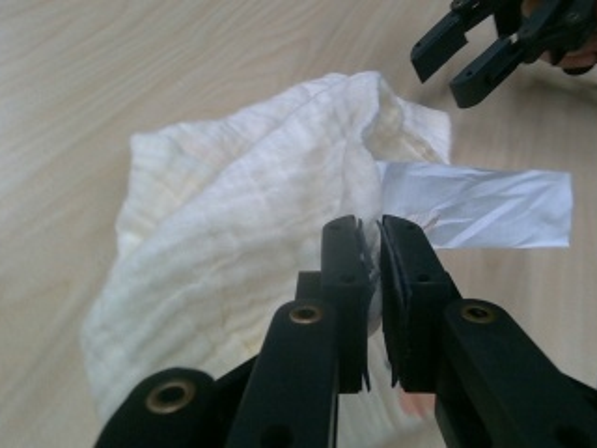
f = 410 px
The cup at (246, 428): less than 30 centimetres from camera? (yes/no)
not visible
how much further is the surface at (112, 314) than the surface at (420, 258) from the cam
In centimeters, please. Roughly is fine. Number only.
6
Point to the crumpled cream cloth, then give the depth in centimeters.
(213, 243), 16 centimetres
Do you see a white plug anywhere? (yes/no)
no
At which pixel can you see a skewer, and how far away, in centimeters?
no skewer in this image
